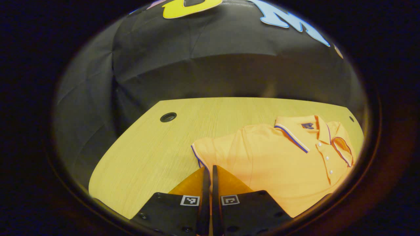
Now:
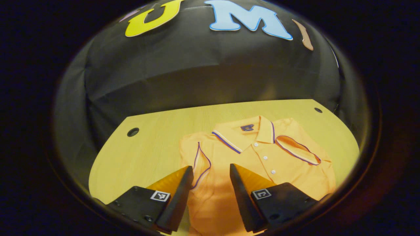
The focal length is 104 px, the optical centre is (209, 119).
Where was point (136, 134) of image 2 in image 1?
[171, 119]
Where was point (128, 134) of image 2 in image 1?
[162, 119]
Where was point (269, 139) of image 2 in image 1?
[328, 140]
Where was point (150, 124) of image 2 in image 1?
[190, 110]
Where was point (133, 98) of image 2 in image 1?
[171, 80]
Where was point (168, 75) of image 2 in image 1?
[220, 57]
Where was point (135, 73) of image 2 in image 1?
[177, 52]
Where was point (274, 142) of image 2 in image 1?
[330, 143]
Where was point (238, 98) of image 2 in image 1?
[290, 95]
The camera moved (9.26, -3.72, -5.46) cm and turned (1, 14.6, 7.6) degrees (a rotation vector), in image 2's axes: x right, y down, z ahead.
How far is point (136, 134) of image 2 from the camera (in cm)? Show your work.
Same point in image 1: (171, 119)
Lens distortion: too large to triangulate
Depth ≈ 31.3 cm
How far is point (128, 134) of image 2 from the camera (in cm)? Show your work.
Same point in image 1: (162, 119)
Lens distortion: too large to triangulate
Depth ≈ 31.4 cm
